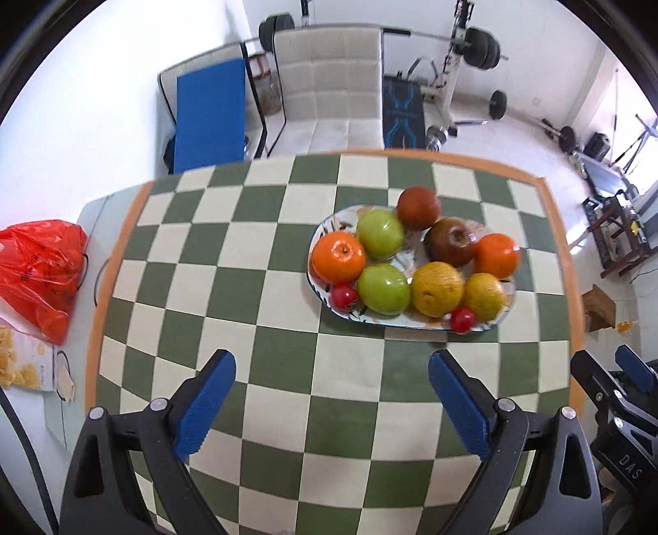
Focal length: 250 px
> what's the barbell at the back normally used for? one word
Weightlifting
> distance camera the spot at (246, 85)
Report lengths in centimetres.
70.1
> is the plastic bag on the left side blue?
No, the plastic bag on the left is red.
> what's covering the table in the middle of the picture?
It's a green and white checkered tablecloth.
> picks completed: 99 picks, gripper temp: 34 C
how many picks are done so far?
99 picks are completed so far.
